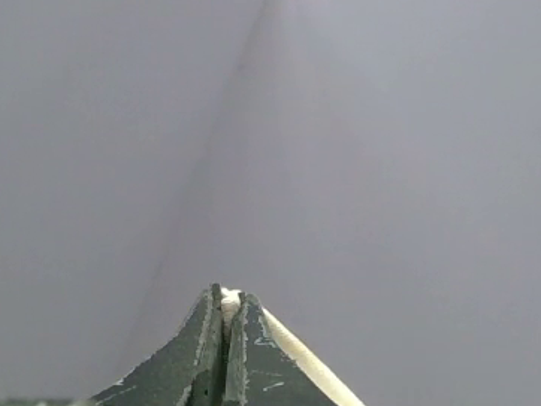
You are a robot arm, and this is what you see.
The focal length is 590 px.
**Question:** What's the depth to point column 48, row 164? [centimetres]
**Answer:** In this image, the depth of point column 48, row 164 is roughly 62.4 cm.

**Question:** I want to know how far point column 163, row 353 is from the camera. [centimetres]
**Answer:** From the lens, point column 163, row 353 is about 10.0 cm away.

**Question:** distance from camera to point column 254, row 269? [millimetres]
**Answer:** Seen from the camera, point column 254, row 269 lies at a depth of 806 mm.

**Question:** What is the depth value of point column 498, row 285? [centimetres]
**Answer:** From the lens, point column 498, row 285 is about 68.3 cm away.

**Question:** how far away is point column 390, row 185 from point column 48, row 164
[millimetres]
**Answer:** The distance separating point column 48, row 164 and point column 390, row 185 is roughly 403 mm.

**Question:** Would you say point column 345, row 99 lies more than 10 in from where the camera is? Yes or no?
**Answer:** Yes.

